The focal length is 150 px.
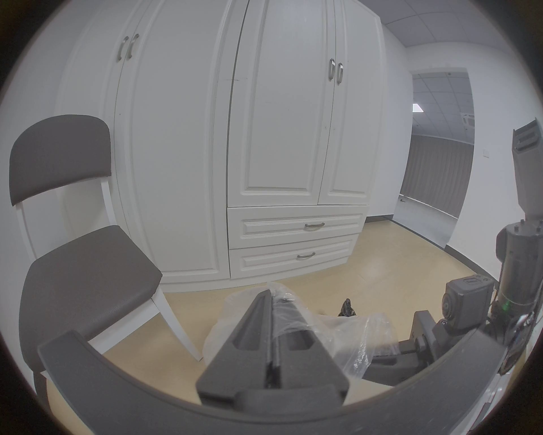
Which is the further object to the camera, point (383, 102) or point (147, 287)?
point (383, 102)

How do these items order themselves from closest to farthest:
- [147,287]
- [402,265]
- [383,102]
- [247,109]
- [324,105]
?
[147,287] → [247,109] → [324,105] → [383,102] → [402,265]

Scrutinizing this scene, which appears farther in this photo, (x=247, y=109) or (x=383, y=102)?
(x=383, y=102)

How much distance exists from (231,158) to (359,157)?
0.60 meters

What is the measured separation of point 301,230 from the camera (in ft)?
2.23

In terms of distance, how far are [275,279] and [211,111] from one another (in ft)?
2.71

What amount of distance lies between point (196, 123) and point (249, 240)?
476 mm

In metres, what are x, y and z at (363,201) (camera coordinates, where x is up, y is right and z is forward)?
(0.097, 0.530, 0.759)

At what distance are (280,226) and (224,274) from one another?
1.137 feet

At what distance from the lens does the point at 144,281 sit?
189 mm

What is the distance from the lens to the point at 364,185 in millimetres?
716

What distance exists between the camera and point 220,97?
36.6 centimetres

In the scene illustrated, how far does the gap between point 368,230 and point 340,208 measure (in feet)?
3.82

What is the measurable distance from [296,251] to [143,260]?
0.64m

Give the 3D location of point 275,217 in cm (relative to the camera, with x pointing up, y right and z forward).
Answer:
(0.3, 1.5, 60.4)

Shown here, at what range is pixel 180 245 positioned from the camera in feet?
1.71

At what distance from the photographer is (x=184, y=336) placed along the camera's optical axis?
0.948 feet

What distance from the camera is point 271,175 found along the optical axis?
53.3 cm

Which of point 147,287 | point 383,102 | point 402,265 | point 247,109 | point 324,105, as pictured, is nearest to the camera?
point 147,287

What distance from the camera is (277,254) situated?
699 millimetres

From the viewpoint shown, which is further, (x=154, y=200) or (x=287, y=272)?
(x=287, y=272)

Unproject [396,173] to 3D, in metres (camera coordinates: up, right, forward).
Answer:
(0.627, 1.759, 1.616)

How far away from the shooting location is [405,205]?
344.3 cm
